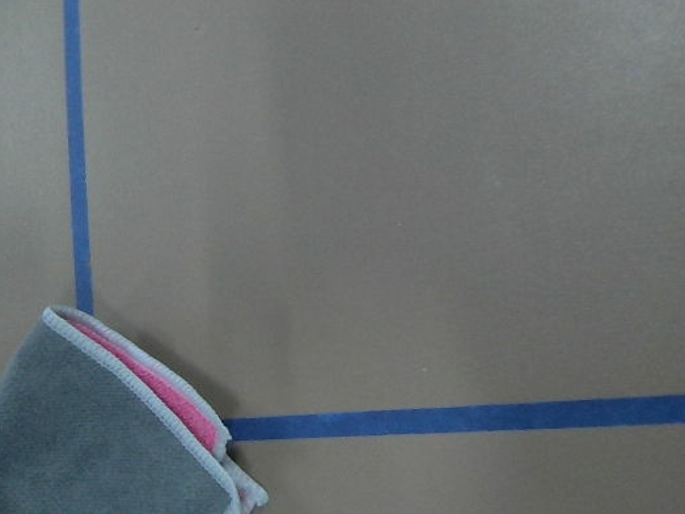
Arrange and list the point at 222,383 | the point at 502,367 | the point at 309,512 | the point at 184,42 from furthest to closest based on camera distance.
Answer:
the point at 184,42, the point at 222,383, the point at 309,512, the point at 502,367

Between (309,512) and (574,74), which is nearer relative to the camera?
(574,74)

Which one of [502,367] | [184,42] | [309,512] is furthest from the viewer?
[184,42]

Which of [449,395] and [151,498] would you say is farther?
[151,498]

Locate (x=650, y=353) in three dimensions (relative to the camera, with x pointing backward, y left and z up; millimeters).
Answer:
(-210, -110, -34)

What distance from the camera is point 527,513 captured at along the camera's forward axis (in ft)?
0.724

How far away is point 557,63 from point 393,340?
126mm

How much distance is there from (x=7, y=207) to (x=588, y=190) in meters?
0.290

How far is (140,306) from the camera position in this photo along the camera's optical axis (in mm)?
293

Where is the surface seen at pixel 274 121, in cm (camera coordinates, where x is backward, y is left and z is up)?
(-27.5, 3.0, 6.1)

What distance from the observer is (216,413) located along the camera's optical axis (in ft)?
0.893

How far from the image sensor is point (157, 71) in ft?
0.989

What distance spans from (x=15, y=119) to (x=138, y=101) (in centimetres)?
8.0

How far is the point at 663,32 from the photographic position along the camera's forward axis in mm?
219

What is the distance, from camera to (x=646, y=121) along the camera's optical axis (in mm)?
218

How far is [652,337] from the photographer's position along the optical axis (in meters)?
0.210

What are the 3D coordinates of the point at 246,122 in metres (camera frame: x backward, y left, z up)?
(-0.281, 0.043, 0.061)

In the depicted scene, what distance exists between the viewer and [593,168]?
0.223m

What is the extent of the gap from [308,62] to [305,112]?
22 mm

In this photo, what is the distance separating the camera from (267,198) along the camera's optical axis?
0.273 m

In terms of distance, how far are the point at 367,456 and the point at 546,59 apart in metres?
0.173

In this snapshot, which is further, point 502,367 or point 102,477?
point 102,477

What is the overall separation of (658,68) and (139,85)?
0.233 meters
